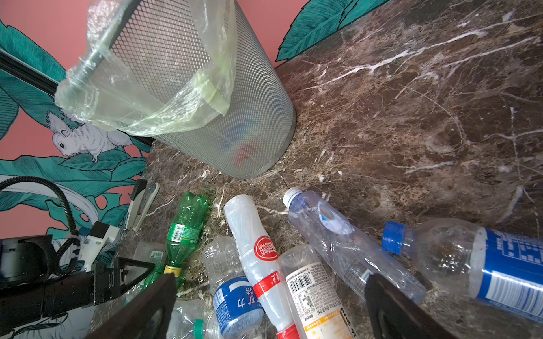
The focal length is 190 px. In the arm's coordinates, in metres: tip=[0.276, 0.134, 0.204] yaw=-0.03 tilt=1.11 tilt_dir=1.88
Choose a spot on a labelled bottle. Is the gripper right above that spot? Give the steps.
Labelled bottle: pixel (483, 264)
Spot straight below the gripper: (355, 292)
Gap right in the picture ≈ 0.112 m
Gap up in the picture ≈ 0.014 m
Picture right, in the arm's axes = (cos(yaw), sin(yaw)) = (cos(-0.03), sin(-0.03)) = (1.000, -0.030)
Picture up, in the arm's axes = (-sin(yaw), cos(yaw)) = (0.030, 1.000)
Move = gap right × picture right + gap up × picture up = 0.112 × (1.000, -0.030) + 0.014 × (0.030, 1.000) = (0.112, 0.011) m
Target = tip + move = (0.276, 0.134) + (0.112, 0.011) = (0.388, 0.145) m
Length of the move = √(0.112² + 0.011²) = 0.113 m
Lined up (within 0.02 m)? 0.113 ≥ 0.02, so no
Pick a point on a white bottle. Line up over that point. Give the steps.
White bottle: pixel (257, 251)
Spot straight below the gripper: (355, 292)
Gap right in the picture ≈ -0.111 m
Gap up in the picture ≈ 0.049 m
Picture right, in the arm's axes = (cos(yaw), sin(yaw)) = (cos(-0.03), sin(-0.03)) = (1.000, -0.030)
Picture up, in the arm's axes = (-sin(yaw), cos(yaw)) = (0.030, 1.000)
Move = gap right × picture right + gap up × picture up = -0.111 × (1.000, -0.030) + 0.049 × (0.030, 1.000) = (-0.110, 0.052) m
Target = tip + move = (0.276, 0.134) + (-0.110, 0.052) = (0.166, 0.186) m
Length of the move = √((-0.110)² + 0.052²) = 0.122 m
Already lined up (within 0.02 m)? 0.122 ≥ 0.02, so no
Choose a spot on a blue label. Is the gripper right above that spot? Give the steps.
Blue label: pixel (234, 299)
Spot straight below the gripper: (355, 292)
Gap right in the picture ≈ -0.144 m
Gap up in the picture ≈ -0.006 m
Picture right, in the arm's axes = (cos(yaw), sin(yaw)) = (cos(-0.03), sin(-0.03)) = (1.000, -0.030)
Picture up, in the arm's axes = (-sin(yaw), cos(yaw)) = (0.030, 1.000)
Move = gap right × picture right + gap up × picture up = -0.144 × (1.000, -0.030) + (-0.006) × (0.030, 1.000) = (-0.144, -0.002) m
Target = tip + move = (0.276, 0.134) + (-0.144, -0.002) = (0.132, 0.132) m
Length of the move = √((-0.144)² + (-0.002)²) = 0.144 m
Lined up (within 0.02 m)? 0.144 ≥ 0.02, so no
